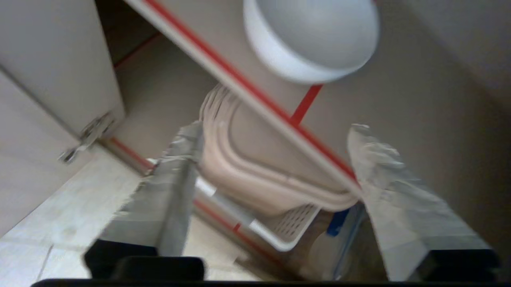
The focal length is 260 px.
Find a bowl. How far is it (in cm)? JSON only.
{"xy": [313, 36], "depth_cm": 23.9}
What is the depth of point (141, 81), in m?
0.616
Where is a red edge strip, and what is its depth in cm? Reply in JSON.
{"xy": [263, 100], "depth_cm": 23.6}
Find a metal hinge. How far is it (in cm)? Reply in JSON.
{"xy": [96, 128], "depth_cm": 46.3}
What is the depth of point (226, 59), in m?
0.229
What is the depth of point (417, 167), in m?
0.292
